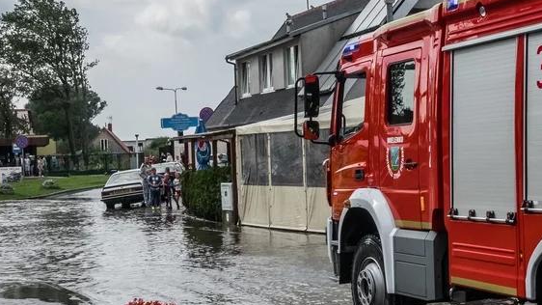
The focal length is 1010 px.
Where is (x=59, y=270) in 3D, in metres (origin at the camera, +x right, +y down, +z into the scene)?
(-3.54, 1.99, 17.16)

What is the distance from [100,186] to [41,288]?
45.3 m

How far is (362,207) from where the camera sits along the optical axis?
396 inches

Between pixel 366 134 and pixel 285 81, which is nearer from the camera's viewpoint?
pixel 366 134

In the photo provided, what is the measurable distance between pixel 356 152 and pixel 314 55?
2773 cm

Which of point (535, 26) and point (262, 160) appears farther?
point (262, 160)

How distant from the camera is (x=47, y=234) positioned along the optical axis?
25.3 m

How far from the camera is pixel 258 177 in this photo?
25.6 meters

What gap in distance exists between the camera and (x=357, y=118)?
10447mm

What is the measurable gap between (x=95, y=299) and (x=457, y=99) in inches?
269

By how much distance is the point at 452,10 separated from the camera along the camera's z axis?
8.41m

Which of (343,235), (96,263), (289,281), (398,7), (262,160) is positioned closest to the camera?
(343,235)

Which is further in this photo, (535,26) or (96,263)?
(96,263)

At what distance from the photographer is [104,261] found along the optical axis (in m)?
18.5

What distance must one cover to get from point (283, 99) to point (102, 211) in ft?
27.2

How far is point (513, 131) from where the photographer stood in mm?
7577

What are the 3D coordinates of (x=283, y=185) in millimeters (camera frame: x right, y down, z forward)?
(298, 807, 24439)

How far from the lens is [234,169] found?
26997 millimetres

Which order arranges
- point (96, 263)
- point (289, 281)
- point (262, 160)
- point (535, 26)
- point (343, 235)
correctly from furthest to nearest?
point (262, 160) > point (96, 263) > point (289, 281) > point (343, 235) > point (535, 26)

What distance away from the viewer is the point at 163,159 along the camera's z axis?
52.7 meters

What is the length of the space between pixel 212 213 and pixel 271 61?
43.0 feet

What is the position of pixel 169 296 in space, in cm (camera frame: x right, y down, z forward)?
(-137, 194, 1367)

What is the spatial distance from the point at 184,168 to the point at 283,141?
1106 centimetres
